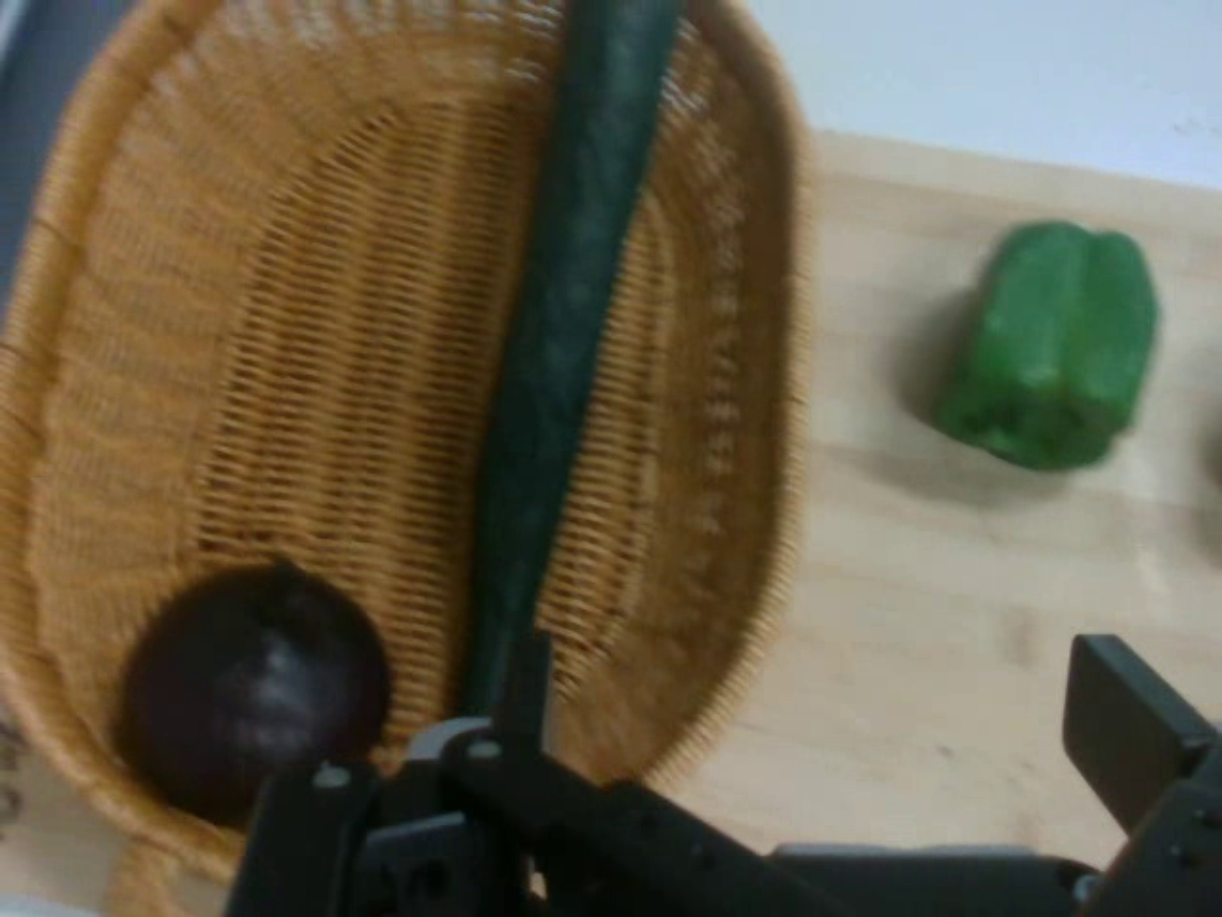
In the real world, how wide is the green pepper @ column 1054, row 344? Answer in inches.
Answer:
Something like 2.4 inches.
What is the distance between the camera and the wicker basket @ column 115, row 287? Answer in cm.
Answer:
The camera is 42.2 centimetres from the wicker basket @ column 115, row 287.
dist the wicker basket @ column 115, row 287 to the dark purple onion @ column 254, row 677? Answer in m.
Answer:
Roughly 0.159 metres.
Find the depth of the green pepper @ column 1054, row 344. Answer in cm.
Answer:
That's 39.4 centimetres.
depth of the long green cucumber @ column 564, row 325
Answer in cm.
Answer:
38.2 centimetres from the camera.
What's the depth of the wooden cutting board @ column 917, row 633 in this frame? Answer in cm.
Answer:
42.0 centimetres.
